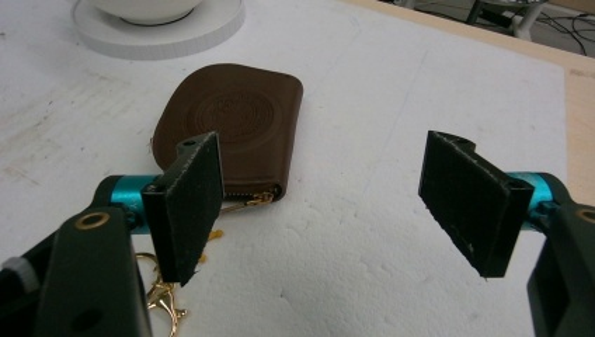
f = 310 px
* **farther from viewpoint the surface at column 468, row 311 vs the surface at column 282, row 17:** the surface at column 282, row 17
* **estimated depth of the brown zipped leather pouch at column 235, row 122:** 0.189 meters
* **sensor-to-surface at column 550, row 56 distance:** 0.297 meters
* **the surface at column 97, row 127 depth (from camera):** 0.220 meters
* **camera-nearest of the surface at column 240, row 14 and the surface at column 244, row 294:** the surface at column 244, row 294
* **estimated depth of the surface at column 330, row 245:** 0.170 meters
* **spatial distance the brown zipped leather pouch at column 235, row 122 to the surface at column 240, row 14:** 0.181 meters
